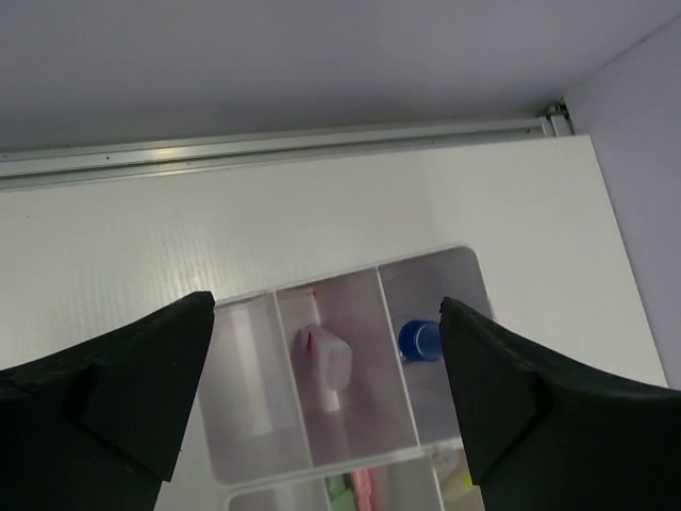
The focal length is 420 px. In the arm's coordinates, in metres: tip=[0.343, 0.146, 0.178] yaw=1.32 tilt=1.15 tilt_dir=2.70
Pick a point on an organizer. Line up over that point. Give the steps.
Organizer: at (468, 266)
Where the gripper would land: (270, 321)
Error right in the picture ≈ 0.090 m
Error up in the picture ≈ 0.028 m
Picture right, in the arm's axes = (cos(yaw), sin(yaw)) = (cos(1.32), sin(1.32)) = (0.248, 0.969)
Picture up, in the arm's axes = (-sin(yaw), cos(yaw)) = (-0.969, 0.248)
Move = error right × picture right + error up × picture up = 0.090 × (0.248, 0.969) + 0.028 × (-0.969, 0.248) = (-0.005, 0.094) m
Goal = tip + move = (0.343, 0.146) + (-0.005, 0.094) = (0.338, 0.240) m
Distance to move = √((-0.005)² + 0.094²) = 0.094 m
Already lined up (within 0.02 m)? 0.094 ≥ 0.02, so no
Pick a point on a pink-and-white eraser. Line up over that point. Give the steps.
Pink-and-white eraser: at (326, 362)
Where the gripper would land: (270, 321)
Error right in the picture ≈ 0.044 m
Error up in the picture ≈ -0.022 m
Picture right, in the arm's axes = (cos(yaw), sin(yaw)) = (cos(1.32), sin(1.32)) = (0.248, 0.969)
Picture up, in the arm's axes = (-sin(yaw), cos(yaw)) = (-0.969, 0.248)
Move = error right × picture right + error up × picture up = 0.044 × (0.248, 0.969) + (-0.022) × (-0.969, 0.248) = (0.032, 0.037) m
Goal = tip + move = (0.343, 0.146) + (0.032, 0.037) = (0.375, 0.183) m
Distance to move = √(0.032² + 0.037²) = 0.049 m
Already lined up (within 0.02 m)? 0.049 ≥ 0.02, so no
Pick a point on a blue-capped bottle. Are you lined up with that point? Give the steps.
Blue-capped bottle: at (420, 341)
Where the gripper would land: (270, 321)
Error right in the picture ≈ 0.073 m
Error up in the picture ≈ -0.009 m
Picture right, in the arm's axes = (cos(yaw), sin(yaw)) = (cos(1.32), sin(1.32)) = (0.248, 0.969)
Picture up, in the arm's axes = (-sin(yaw), cos(yaw)) = (-0.969, 0.248)
Move = error right × picture right + error up × picture up = 0.073 × (0.248, 0.969) + (-0.009) × (-0.969, 0.248) = (0.027, 0.069) m
Goal = tip + move = (0.343, 0.146) + (0.027, 0.069) = (0.370, 0.215) m
Distance to move = √(0.027² + 0.069²) = 0.074 m
Lined up (within 0.02 m)? 0.074 ≥ 0.02, so no
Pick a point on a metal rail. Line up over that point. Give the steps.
Metal rail: at (278, 144)
Where the gripper would land: (270, 321)
Error right in the picture ≈ 0.023 m
Error up in the picture ≈ 0.158 m
Picture right, in the arm's axes = (cos(yaw), sin(yaw)) = (cos(1.32), sin(1.32)) = (0.248, 0.969)
Picture up, in the arm's axes = (-sin(yaw), cos(yaw)) = (-0.969, 0.248)
Move = error right × picture right + error up × picture up = 0.023 × (0.248, 0.969) + 0.158 × (-0.969, 0.248) = (-0.147, 0.061) m
Goal = tip + move = (0.343, 0.146) + (-0.147, 0.061) = (0.196, 0.207) m
Distance to move = √((-0.147)² + 0.061²) = 0.159 m
Already lined up (within 0.02 m)? 0.159 ≥ 0.02, so no
